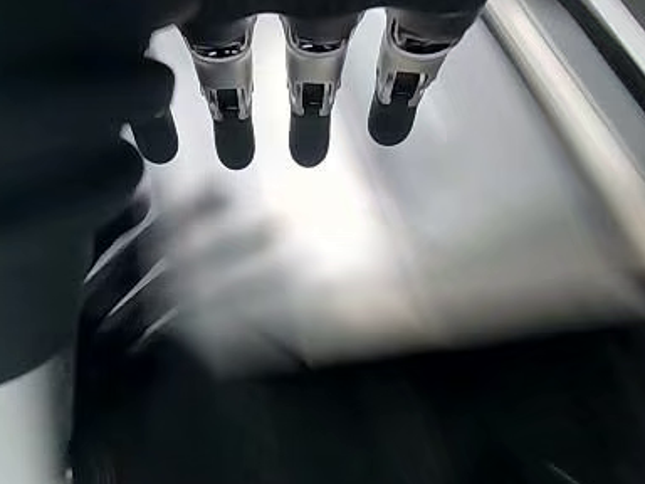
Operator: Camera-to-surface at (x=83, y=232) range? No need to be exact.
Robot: around 6 cm
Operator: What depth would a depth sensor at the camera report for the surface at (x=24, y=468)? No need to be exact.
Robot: around 12 cm
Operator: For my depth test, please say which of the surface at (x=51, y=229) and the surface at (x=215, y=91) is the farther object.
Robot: the surface at (x=215, y=91)
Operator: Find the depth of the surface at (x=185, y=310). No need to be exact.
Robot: around 20 cm
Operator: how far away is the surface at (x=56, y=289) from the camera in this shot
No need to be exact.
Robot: around 7 cm
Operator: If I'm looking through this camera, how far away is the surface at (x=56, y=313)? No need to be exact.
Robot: around 7 cm
